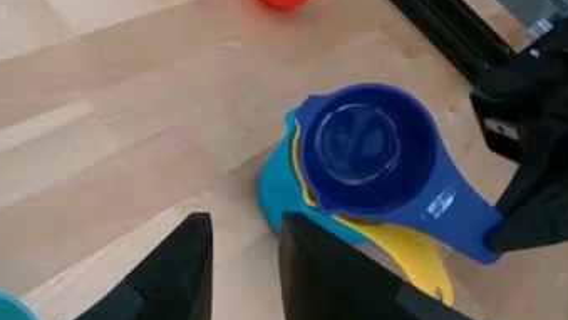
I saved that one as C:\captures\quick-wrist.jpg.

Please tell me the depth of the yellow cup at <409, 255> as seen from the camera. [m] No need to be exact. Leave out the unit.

0.33

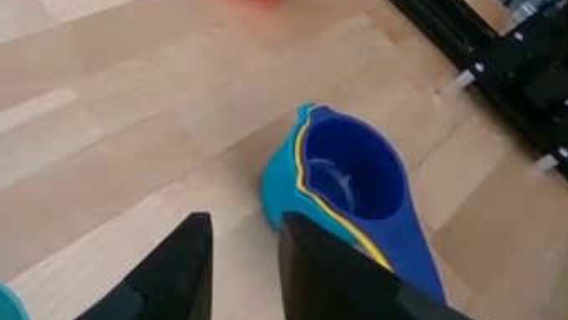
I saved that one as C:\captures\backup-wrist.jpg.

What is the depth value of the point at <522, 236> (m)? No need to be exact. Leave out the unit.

0.49

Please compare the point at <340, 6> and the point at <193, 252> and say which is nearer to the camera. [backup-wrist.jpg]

point at <193, 252>

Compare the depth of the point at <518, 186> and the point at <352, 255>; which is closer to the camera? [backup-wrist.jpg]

point at <352, 255>

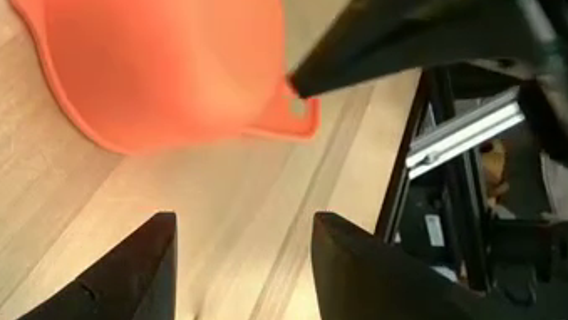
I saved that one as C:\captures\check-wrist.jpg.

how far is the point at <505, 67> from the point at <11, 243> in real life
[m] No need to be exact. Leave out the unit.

0.17

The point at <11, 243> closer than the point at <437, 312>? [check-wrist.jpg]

No

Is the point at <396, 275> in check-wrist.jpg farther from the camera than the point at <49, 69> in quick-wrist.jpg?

No

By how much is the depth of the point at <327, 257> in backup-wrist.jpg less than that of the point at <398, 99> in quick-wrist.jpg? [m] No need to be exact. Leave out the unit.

0.23

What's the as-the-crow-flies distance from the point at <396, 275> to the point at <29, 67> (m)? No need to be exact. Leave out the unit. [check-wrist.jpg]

0.10

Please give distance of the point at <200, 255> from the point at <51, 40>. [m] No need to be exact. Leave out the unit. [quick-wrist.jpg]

0.33

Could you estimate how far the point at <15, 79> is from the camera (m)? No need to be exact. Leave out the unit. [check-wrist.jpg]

0.12

